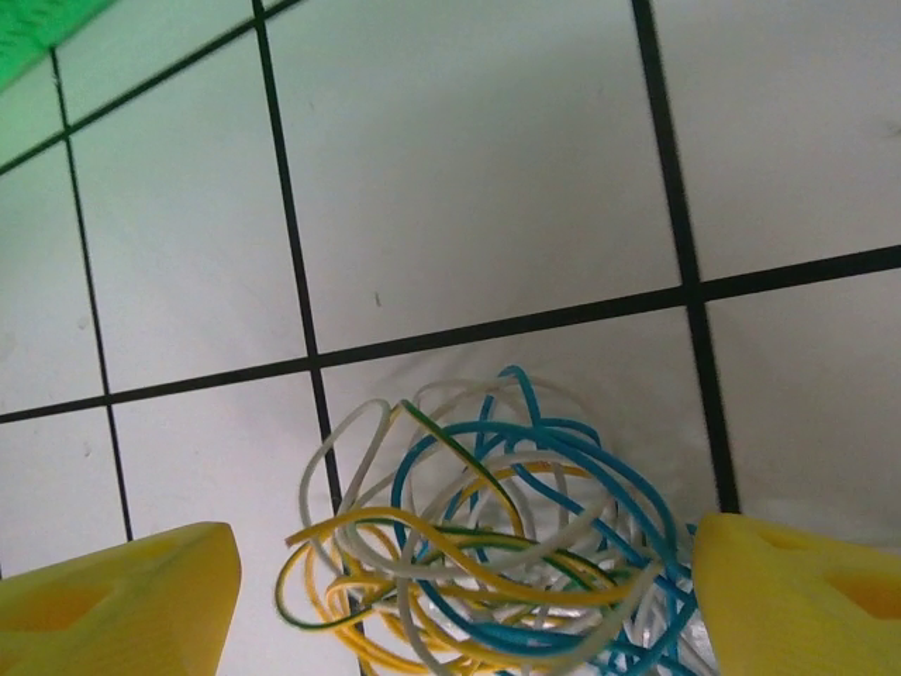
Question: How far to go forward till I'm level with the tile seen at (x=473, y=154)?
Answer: 7.0 centimeters

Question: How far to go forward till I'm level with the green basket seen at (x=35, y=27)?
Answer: 13.7 centimeters

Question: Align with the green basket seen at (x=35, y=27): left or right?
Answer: Left

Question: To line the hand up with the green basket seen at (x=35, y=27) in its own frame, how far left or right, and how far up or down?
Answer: Left: 13.6 centimeters / up: 8.4 centimeters

